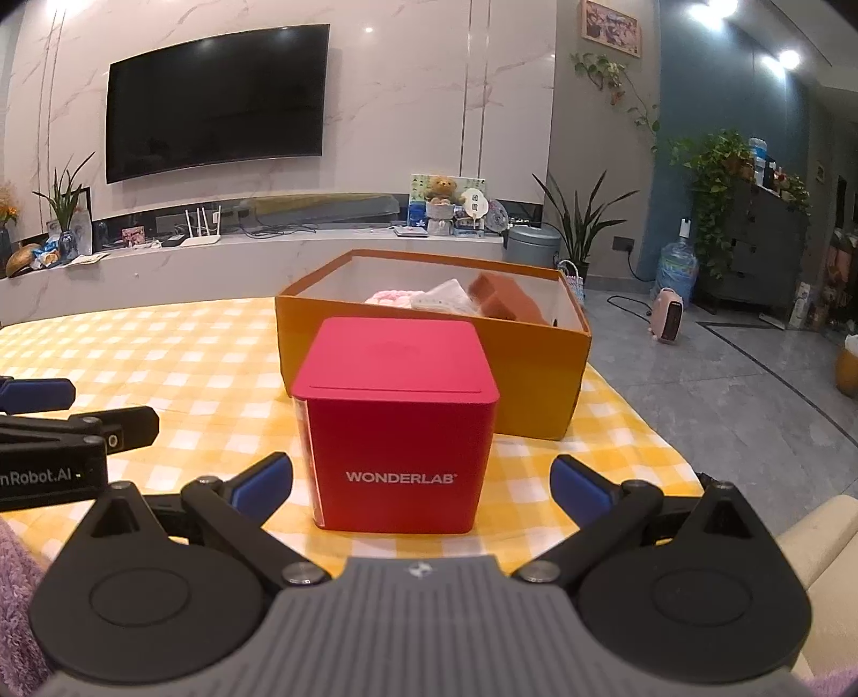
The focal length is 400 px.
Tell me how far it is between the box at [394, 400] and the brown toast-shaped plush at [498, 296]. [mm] 211 millimetres
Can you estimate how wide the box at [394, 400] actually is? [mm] 113 millimetres
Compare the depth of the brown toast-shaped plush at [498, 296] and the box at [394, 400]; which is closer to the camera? The box
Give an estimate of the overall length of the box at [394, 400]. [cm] 16.0 centimetres
